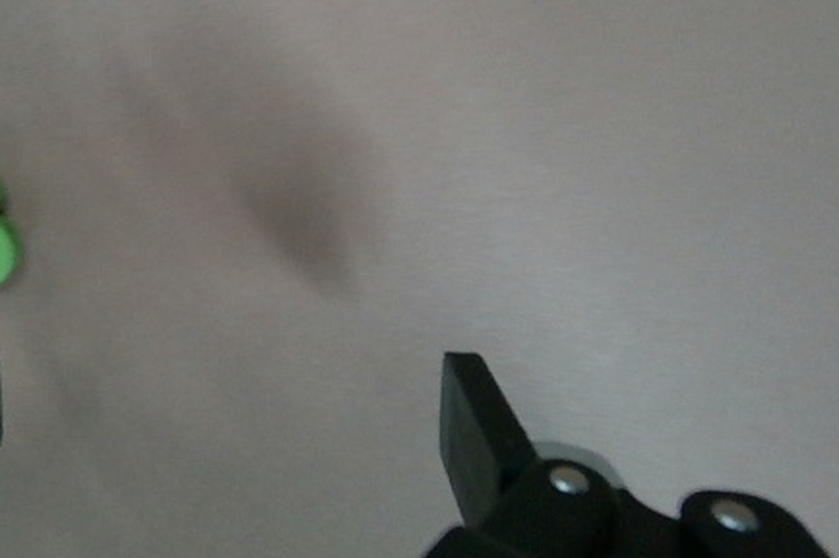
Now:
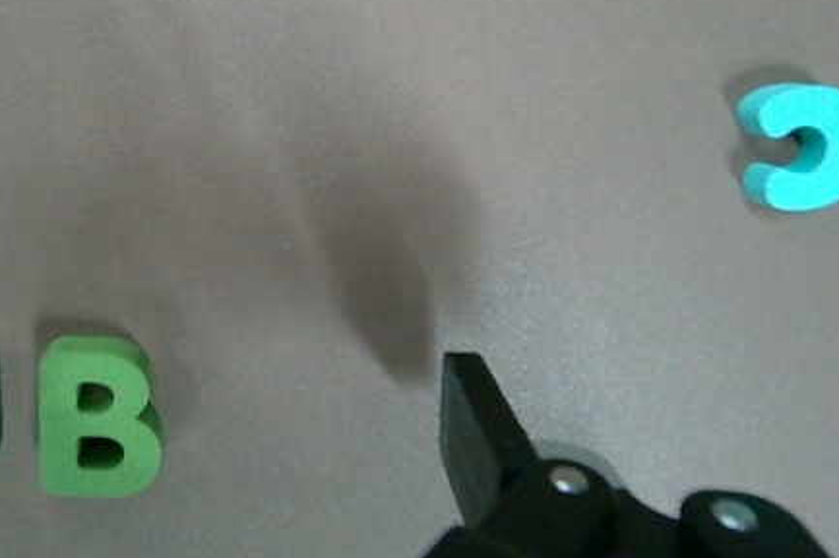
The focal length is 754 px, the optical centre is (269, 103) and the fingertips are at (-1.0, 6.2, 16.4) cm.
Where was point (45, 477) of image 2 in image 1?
out of view
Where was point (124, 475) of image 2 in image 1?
out of view
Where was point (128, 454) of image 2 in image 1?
out of view
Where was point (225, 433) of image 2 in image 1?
[83, 243]
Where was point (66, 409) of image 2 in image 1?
out of view
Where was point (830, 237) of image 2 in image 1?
out of view
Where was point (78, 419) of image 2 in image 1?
out of view
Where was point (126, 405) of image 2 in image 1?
out of view
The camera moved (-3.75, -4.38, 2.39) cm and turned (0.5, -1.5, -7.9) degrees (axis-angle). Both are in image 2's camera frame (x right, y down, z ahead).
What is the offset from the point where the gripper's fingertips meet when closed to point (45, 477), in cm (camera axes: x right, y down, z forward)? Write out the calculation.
Match in image 1: out of view, so can't triangulate
Estimated depth ≈ 15.1 cm
Right of the camera = (x - centre x) · depth / focal length = (45 - 269) · 15.1 / 754 = -4.5 cm
Down from the camera = (y - centre y) · depth / focal length = (477 - 103) · 15.1 / 754 = 7.5 cm
From the fingertips = (right, down, depth) - fingertips = (-4.5, 7.5, 15.1) - (-1.0, 6.2, 16.4) = (-3.5, 1.3, -1.3) cm
Between the fingers? maybe
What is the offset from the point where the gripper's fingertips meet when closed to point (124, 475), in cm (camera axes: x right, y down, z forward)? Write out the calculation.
Match in image 1: out of view, so can't triangulate
Estimated depth ≈ 15.1 cm
Right of the camera = (x - centre x) · depth / focal length = (124 - 269) · 15.1 / 754 = -2.9 cm
Down from the camera = (y - centre y) · depth / focal length = (475 - 103) · 15.1 / 754 = 7.4 cm
From the fingertips = (right, down, depth) - fingertips = (-2.9, 7.4, 15.1) - (-1.0, 6.2, 16.4) = (-1.9, 1.2, -1.3) cm
Between the fingers? maybe
